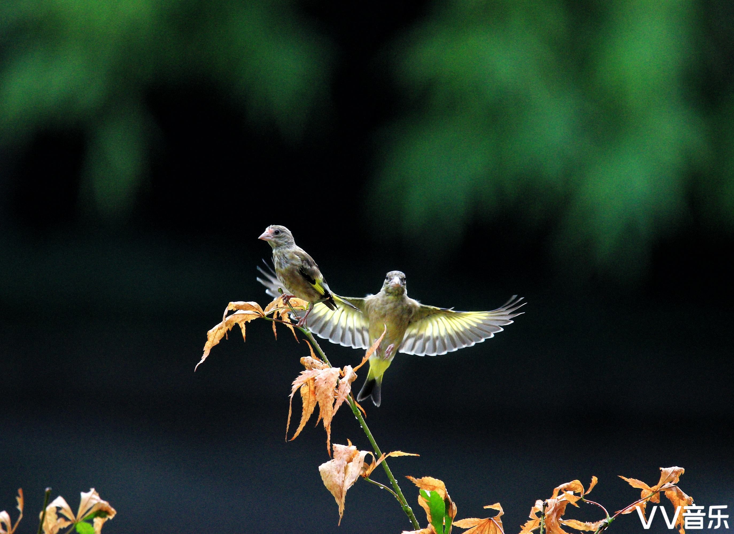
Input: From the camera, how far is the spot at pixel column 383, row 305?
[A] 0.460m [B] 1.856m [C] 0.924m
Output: C
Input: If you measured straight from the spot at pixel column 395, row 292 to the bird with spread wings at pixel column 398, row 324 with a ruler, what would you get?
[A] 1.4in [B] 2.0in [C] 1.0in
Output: A
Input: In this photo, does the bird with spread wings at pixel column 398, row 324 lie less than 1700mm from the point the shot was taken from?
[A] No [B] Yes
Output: B
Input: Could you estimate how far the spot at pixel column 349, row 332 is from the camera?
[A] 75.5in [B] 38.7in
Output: B
